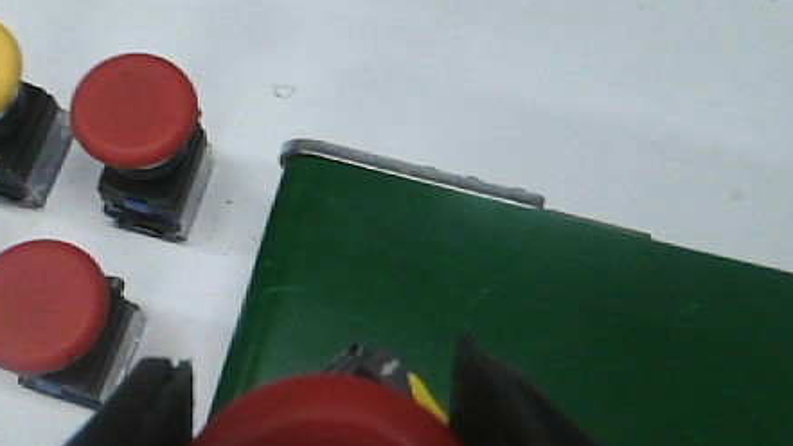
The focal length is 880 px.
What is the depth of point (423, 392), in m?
0.21
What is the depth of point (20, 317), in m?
0.24
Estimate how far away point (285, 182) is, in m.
0.27
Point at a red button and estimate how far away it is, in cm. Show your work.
Location: (38, 299)
Edges: (38, 241), (38, 373)
Apparent size = 373 - 241 = 132 px
True size ≈ 3.7 cm
Distance from the camera = focal length · true size / apparent size = 880 · 3.7 / 132 = 24.7 cm
